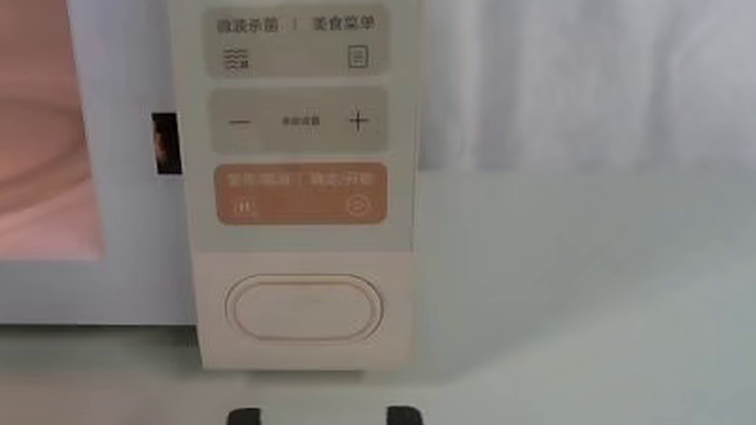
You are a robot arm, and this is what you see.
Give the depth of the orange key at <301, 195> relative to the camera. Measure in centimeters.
25.2 cm
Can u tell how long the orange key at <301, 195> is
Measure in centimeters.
5.7 cm
